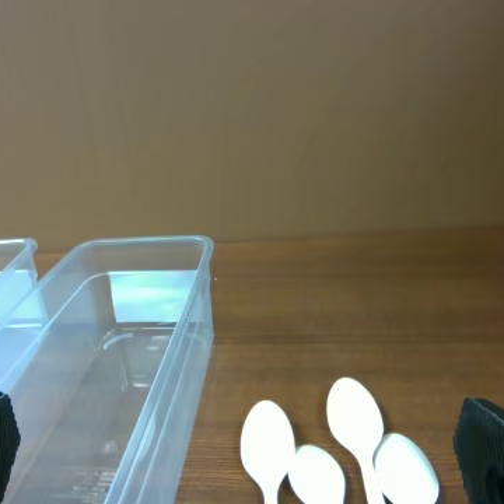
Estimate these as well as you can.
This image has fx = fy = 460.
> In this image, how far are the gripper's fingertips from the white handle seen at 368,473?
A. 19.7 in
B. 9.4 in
B.
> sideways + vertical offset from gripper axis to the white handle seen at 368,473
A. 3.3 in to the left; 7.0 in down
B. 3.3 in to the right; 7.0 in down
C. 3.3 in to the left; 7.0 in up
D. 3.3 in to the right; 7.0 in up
B.
